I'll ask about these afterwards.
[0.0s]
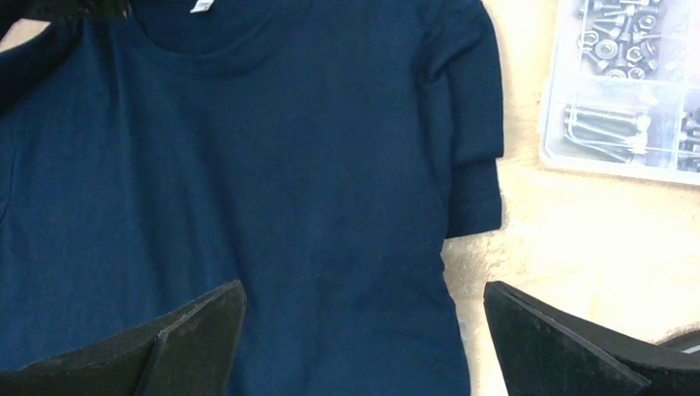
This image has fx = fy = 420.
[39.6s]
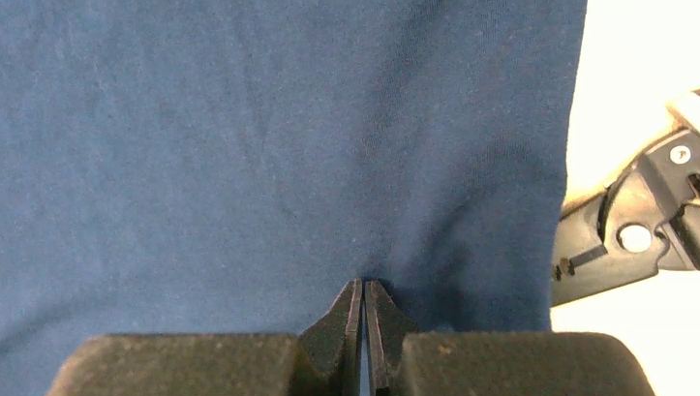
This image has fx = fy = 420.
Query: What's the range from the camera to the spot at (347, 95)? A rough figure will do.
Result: 131 mm
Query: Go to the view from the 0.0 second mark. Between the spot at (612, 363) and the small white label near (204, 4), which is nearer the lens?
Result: The spot at (612, 363)
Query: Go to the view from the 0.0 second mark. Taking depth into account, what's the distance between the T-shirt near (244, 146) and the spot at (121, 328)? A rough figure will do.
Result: 176 mm
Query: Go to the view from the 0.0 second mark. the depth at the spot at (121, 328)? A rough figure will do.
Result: 343 mm
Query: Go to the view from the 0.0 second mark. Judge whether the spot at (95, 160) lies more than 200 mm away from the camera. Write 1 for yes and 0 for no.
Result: 1
